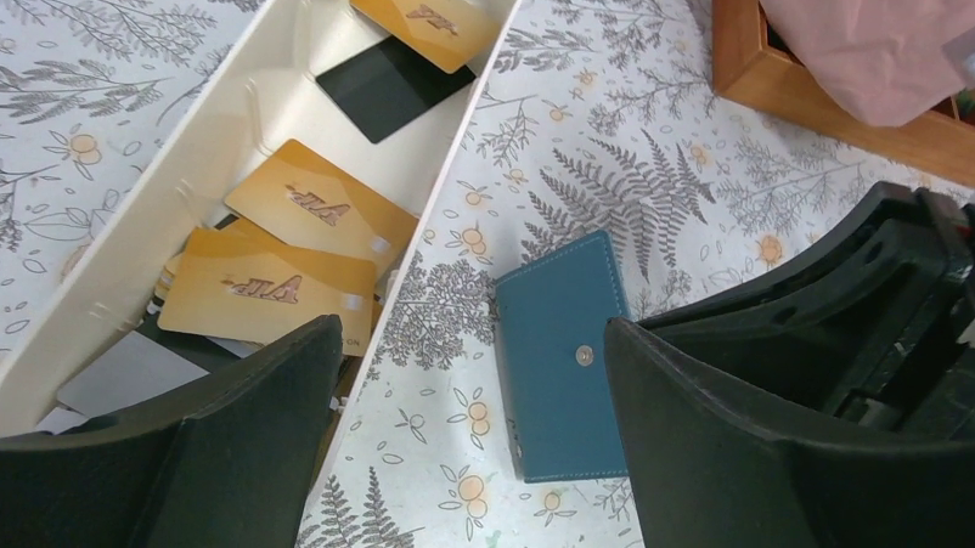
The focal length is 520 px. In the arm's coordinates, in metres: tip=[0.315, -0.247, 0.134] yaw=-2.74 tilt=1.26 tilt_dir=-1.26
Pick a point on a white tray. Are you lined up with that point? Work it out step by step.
White tray: at (261, 105)
Spot straight below the gripper: (407, 386)
Offset right in the picture: about -0.084 m
Offset up in the picture: about 0.125 m
Picture right, in the arm's axes = (cos(yaw), sin(yaw)) = (cos(-2.74), sin(-2.74)) = (-0.920, -0.391)
Picture up, in the arm's axes = (-sin(yaw), cos(yaw)) = (0.391, -0.920)
Move = offset right * picture right + offset up * picture up = -0.084 * (-0.920, -0.391) + 0.125 * (0.391, -0.920) = (0.126, -0.082) m
Goal = tip + move = (0.315, -0.247) + (0.126, -0.082) = (0.441, -0.329) m
Length of the move = sqrt(0.126^2 + (-0.082)^2) = 0.150 m
Lined up (within 0.02 m)? 0.150 >= 0.02, so no
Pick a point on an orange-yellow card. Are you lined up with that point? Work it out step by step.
Orange-yellow card: at (302, 198)
Spot straight below the gripper: (407, 386)
Offset right in the picture: about -0.062 m
Offset up in the picture: about 0.092 m
Picture right, in the arm's axes = (cos(yaw), sin(yaw)) = (cos(-2.74), sin(-2.74)) = (-0.920, -0.391)
Picture up, in the arm's axes = (-sin(yaw), cos(yaw)) = (0.391, -0.920)
Move = offset right * picture right + offset up * picture up = -0.062 * (-0.920, -0.391) + 0.092 * (0.391, -0.920) = (0.093, -0.060) m
Goal = tip + move = (0.315, -0.247) + (0.093, -0.060) = (0.408, -0.307) m
Length of the move = sqrt(0.093^2 + (-0.060)^2) = 0.111 m
Lined up (within 0.02 m)? 0.111 >= 0.02, so no
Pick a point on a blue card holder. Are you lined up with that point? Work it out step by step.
Blue card holder: at (559, 295)
Spot straight below the gripper: (407, 386)
Offset right in the picture: about 0.062 m
Offset up in the picture: about 0.039 m
Picture right, in the arm's axes = (cos(yaw), sin(yaw)) = (cos(-2.74), sin(-2.74)) = (-0.920, -0.391)
Picture up, in the arm's axes = (-sin(yaw), cos(yaw)) = (0.391, -0.920)
Move = offset right * picture right + offset up * picture up = 0.062 * (-0.920, -0.391) + 0.039 * (0.391, -0.920) = (-0.042, -0.060) m
Goal = tip + move = (0.315, -0.247) + (-0.042, -0.060) = (0.273, -0.307) m
Length of the move = sqrt((-0.042)^2 + (-0.060)^2) = 0.073 m
Lined up (within 0.02 m)? 0.073 >= 0.02, so no
